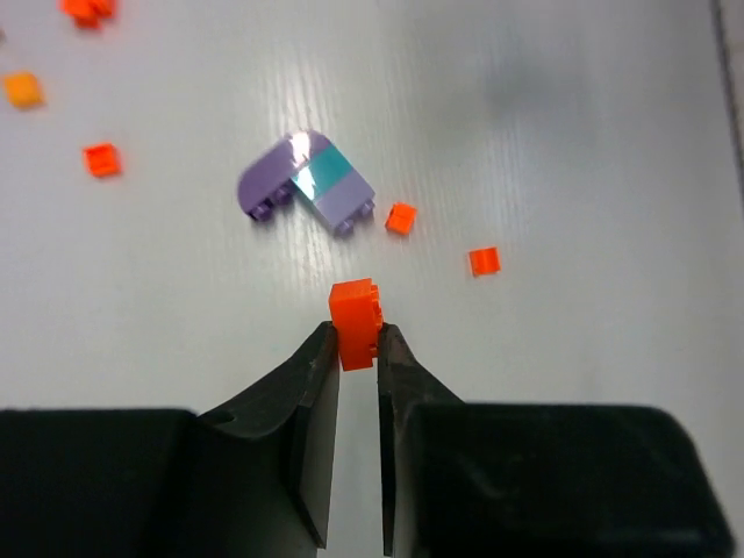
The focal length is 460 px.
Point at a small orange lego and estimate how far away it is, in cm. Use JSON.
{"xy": [355, 299], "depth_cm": 13.3}
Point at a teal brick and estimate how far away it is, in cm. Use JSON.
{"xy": [329, 165], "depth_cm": 25.7}
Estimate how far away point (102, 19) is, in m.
0.278
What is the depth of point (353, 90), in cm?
29.1
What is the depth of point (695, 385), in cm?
30.4
